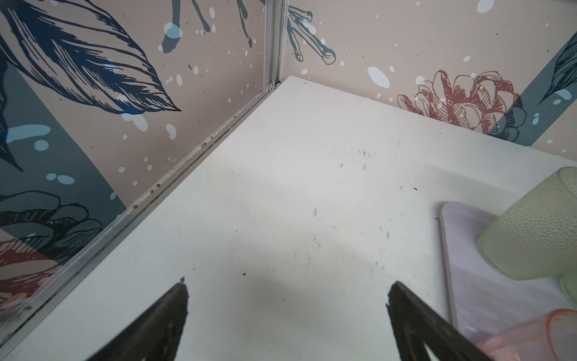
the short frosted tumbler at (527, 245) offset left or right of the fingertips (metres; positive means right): 0.257
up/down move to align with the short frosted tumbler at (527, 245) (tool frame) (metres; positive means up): -0.070
